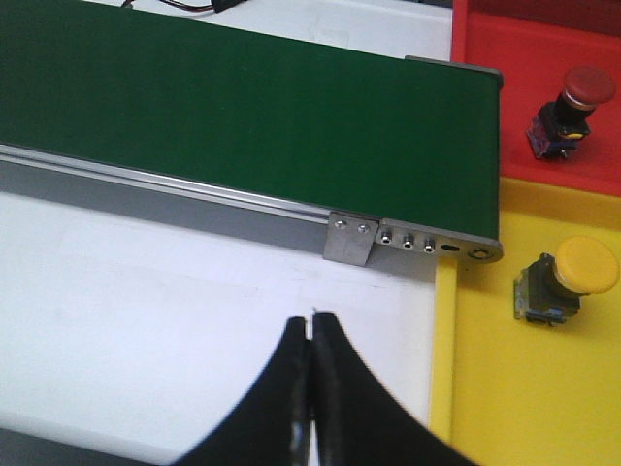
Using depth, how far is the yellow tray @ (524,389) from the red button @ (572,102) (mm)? 220 mm
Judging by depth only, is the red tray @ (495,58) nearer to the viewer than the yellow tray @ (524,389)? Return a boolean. False
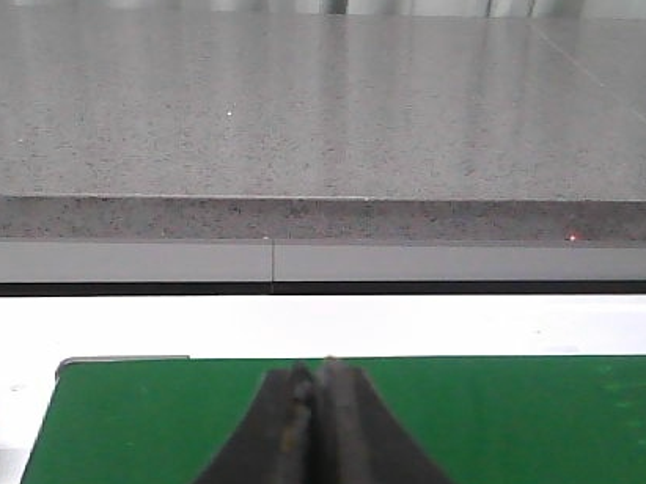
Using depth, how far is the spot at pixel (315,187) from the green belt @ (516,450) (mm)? 287 mm
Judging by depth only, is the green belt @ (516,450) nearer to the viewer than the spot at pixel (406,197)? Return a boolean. True
